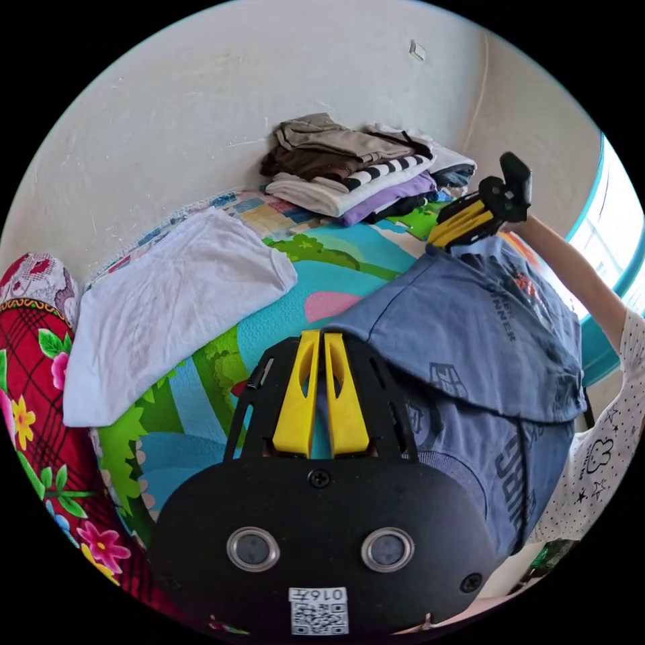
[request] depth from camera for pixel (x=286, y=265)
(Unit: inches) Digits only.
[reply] 9.1
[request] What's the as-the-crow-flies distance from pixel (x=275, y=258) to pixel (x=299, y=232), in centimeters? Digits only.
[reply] 12.3
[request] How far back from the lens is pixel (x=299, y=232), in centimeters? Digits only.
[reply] 32.5
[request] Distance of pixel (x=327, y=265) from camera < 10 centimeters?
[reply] No
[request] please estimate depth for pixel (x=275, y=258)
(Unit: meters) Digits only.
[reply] 0.239
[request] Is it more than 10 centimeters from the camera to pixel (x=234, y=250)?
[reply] Yes
